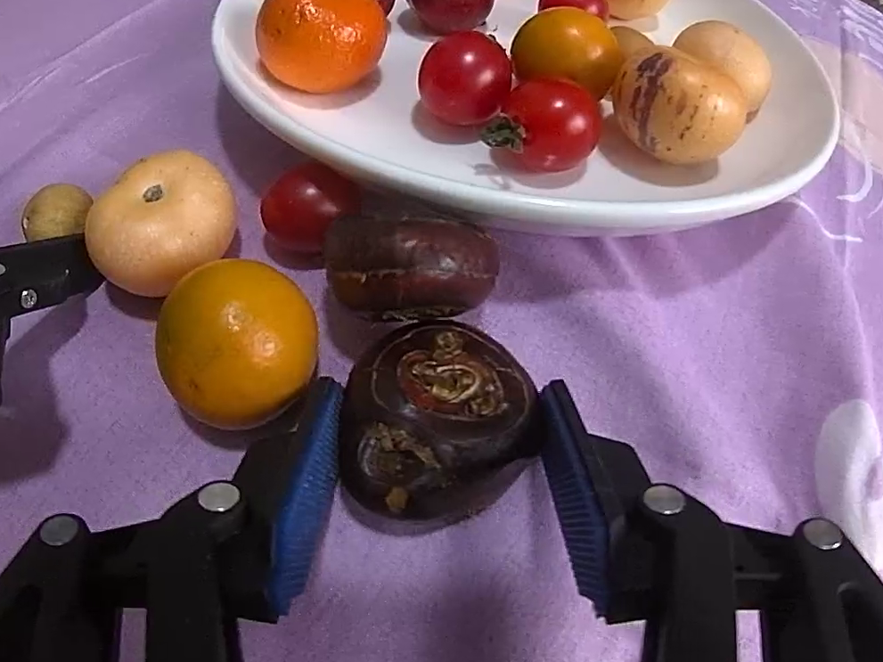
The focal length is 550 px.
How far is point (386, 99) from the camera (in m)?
0.195
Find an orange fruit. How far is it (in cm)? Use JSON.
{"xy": [322, 33], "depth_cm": 16.7}
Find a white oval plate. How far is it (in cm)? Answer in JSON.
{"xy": [371, 130], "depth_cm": 18.3}
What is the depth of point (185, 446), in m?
0.120
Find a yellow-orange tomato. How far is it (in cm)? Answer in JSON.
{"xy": [564, 42], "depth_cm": 16.7}
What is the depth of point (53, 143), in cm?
19.2
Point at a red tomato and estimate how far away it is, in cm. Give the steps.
Pixel: (465, 74)
Endpoints: (418, 78), (511, 78)
Span in the image = 511 - 418 = 93 px
Actual span ~ 3.0 cm
Distance from the camera = focal length * actual span / span in the image = 550 * 3.0 / 93 = 17.7 cm
